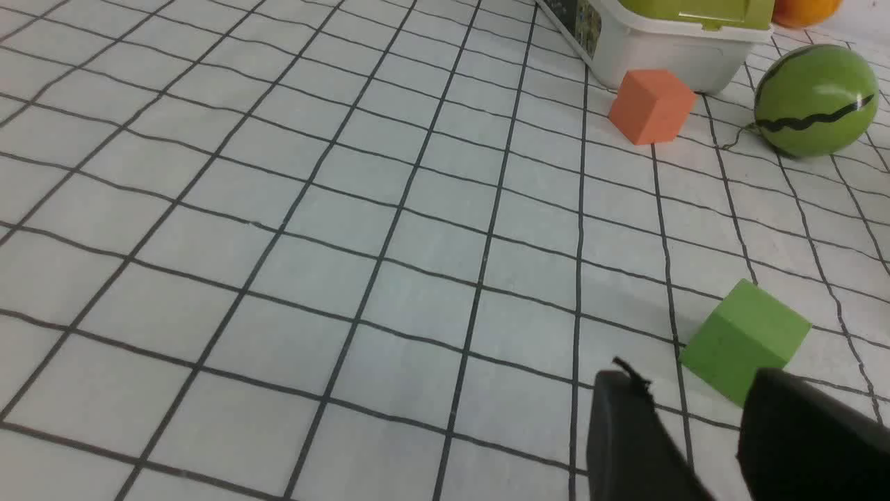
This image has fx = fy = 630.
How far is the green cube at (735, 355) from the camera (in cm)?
27.2
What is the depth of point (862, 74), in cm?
41.7
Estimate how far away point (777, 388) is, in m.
0.105
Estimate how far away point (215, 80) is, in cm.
36.7
